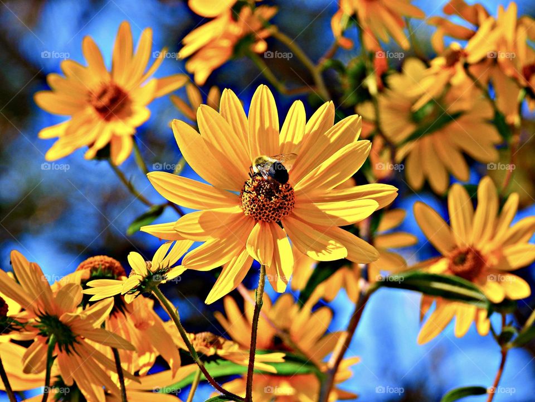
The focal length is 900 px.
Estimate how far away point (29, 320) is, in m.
0.222
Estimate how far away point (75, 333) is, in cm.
22.0
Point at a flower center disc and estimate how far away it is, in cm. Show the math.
Location: (267, 199)
Opposite edges: (241, 195), (295, 204)
Span in the image = √((295 − 241)² + (204 − 195)²) = 55 px
Real span ≈ 1.4 cm
Depth = focal length × real span / span in the image = 900 × 1.4 / 55 = 22.9 cm
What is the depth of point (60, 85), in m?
0.331
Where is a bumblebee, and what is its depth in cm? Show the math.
Location: (272, 167)
Opposite edges: (249, 171), (294, 159)
Span in the image = √((294 − 249)² + (171 − 159)²) = 47 px
Real span ≈ 1.2 cm
Depth = focal length × real span / span in the image = 900 × 1.2 / 47 = 23.0 cm
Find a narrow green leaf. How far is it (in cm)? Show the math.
Location: (437, 286)
Opposite edges: (377, 282), (489, 302)
Span in the image = √((489 − 377)² + (302 − 282)²) = 114 px
Real span ≈ 3.5 cm
Depth = focal length × real span / span in the image = 900 × 3.5 / 114 = 27.6 cm
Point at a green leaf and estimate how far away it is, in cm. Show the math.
Location: (236, 368)
Opposite edges: (165, 387), (310, 363)
Span in the image = √((310 − 165)² + (387 − 363)²) = 147 px
Real span ≈ 4.4 cm
Depth = focal length × real span / span in the image = 900 × 4.4 / 147 = 26.9 cm
